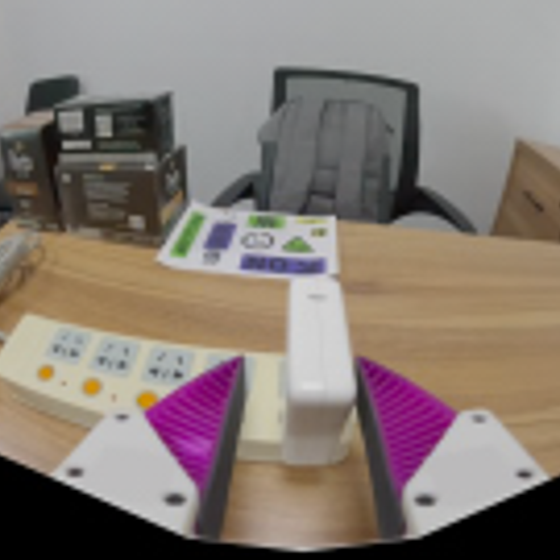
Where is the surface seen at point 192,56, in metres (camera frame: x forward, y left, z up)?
(1.265, 0.380, 0.907)

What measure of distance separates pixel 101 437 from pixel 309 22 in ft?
4.885

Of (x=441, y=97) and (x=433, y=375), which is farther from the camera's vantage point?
(x=441, y=97)

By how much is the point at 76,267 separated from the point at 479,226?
1782mm

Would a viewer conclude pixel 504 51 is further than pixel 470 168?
No

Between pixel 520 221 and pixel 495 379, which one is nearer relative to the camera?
pixel 495 379

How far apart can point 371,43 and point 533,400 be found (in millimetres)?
1400

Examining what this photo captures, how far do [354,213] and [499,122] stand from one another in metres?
1.099

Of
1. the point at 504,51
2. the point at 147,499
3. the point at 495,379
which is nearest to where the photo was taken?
the point at 147,499

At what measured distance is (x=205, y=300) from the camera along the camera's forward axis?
33.9cm

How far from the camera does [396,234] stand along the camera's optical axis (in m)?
0.451

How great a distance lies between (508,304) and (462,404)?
0.505ft

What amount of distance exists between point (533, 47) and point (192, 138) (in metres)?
1.622

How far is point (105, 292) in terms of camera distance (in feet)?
1.100

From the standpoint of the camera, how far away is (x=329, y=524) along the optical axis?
17.9 cm

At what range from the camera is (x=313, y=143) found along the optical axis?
78.3 centimetres

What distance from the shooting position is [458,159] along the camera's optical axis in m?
1.434

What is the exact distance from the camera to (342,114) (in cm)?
79.2

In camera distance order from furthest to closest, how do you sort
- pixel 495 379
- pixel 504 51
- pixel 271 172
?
pixel 504 51
pixel 271 172
pixel 495 379

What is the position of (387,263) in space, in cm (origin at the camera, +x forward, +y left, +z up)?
(39.8, -12.1, 1.7)

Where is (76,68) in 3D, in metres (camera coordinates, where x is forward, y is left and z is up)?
(1.306, 1.003, 0.951)

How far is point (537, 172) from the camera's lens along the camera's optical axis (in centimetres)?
89.4

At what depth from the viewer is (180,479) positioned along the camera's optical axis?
7.9cm
